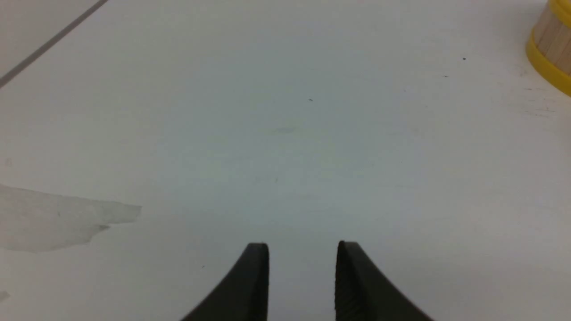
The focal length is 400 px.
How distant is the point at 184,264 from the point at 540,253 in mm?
217

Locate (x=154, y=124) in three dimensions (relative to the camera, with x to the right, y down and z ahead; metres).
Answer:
(-0.106, -0.033, 0.321)

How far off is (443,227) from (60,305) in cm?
22.8

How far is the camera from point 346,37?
17.38 inches

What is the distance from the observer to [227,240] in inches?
9.70

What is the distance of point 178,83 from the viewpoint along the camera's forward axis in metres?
0.363

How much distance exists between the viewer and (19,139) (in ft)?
0.987

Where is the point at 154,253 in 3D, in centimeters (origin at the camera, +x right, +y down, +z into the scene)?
(-7.9, 5.2, 23.8)

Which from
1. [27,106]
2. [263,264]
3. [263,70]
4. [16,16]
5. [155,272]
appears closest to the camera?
[263,264]

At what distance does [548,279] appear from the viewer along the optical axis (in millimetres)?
238

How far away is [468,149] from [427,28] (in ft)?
0.684

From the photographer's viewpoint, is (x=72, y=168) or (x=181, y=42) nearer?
(x=72, y=168)

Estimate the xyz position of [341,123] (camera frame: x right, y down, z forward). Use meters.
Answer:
(0.044, -0.035, 0.334)

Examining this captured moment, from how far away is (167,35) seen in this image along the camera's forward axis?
0.423 metres

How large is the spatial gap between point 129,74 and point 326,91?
18.0cm

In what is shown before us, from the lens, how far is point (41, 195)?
0.264m

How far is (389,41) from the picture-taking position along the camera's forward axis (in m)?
0.439

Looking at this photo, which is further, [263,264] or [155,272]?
[155,272]

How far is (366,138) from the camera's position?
32.2 centimetres

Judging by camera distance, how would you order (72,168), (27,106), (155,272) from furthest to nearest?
(27,106)
(72,168)
(155,272)

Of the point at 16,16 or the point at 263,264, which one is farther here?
the point at 16,16

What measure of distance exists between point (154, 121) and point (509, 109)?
0.307 m

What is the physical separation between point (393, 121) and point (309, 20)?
0.630 ft
